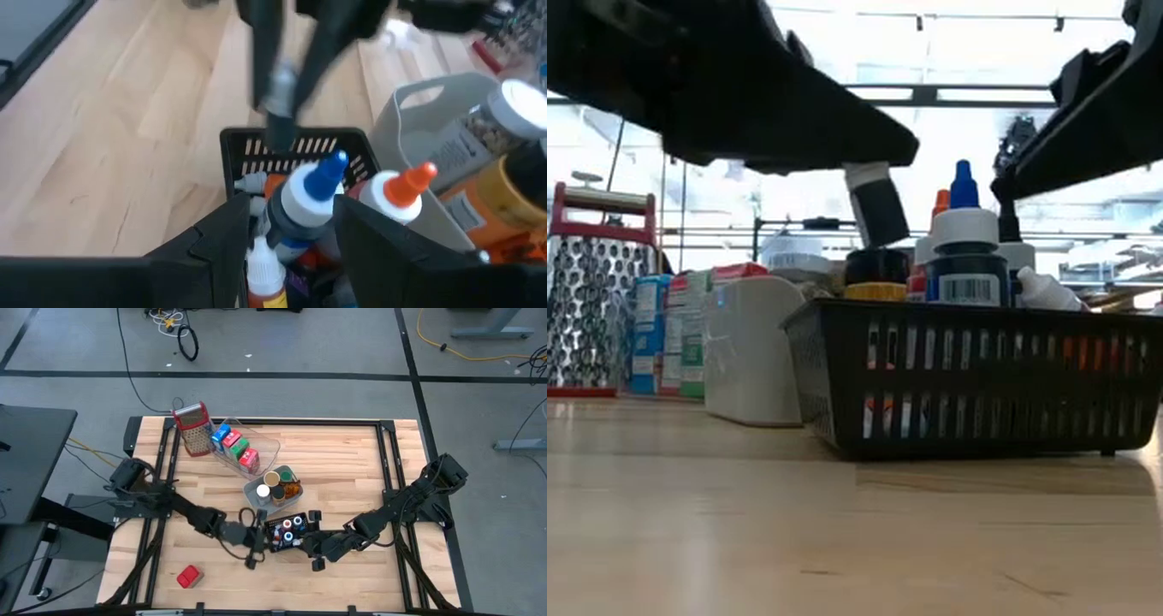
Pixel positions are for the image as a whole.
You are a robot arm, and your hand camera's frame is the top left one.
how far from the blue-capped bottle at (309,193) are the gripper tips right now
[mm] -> 15 mm
